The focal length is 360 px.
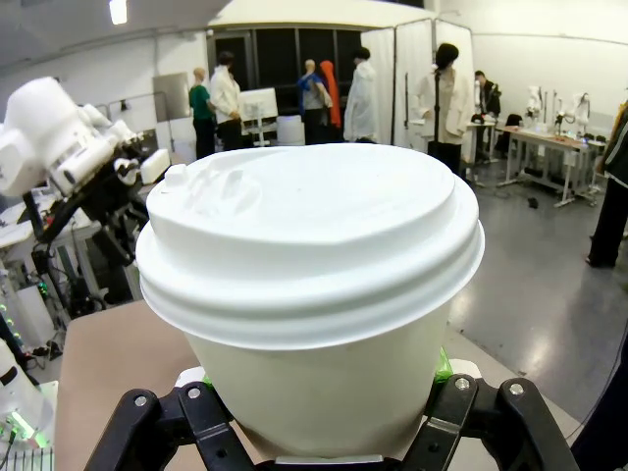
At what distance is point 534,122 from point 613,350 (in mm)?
3628

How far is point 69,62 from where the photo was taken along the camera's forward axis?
439.9 cm

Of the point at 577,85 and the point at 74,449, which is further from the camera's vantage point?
the point at 577,85

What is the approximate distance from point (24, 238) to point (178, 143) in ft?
15.465

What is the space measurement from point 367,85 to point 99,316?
3.429 m

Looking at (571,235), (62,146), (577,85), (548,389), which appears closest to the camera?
(62,146)

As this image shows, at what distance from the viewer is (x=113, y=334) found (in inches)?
29.68

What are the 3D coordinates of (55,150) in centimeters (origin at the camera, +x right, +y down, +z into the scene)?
(-34.6, -12.5, 37.9)

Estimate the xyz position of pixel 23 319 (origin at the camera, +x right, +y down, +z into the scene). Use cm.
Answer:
(-195.7, 50.7, 179.2)

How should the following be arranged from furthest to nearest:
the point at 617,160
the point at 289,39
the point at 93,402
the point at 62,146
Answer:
1. the point at 289,39
2. the point at 617,160
3. the point at 93,402
4. the point at 62,146

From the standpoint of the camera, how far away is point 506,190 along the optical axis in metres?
4.231

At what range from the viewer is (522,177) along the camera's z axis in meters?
4.542

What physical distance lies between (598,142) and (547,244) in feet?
7.730

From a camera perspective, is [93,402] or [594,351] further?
[594,351]

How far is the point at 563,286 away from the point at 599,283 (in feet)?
1.267

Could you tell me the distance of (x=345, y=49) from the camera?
21.186ft

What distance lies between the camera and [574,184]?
12.874 ft

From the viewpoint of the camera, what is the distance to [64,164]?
382mm

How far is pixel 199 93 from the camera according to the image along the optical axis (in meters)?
4.288

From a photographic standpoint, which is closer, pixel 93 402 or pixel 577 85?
pixel 93 402

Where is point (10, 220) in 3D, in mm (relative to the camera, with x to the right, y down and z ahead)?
(-2257, -176, 1959)

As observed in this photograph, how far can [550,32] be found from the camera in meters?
3.867

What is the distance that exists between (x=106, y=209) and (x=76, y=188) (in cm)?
5.5
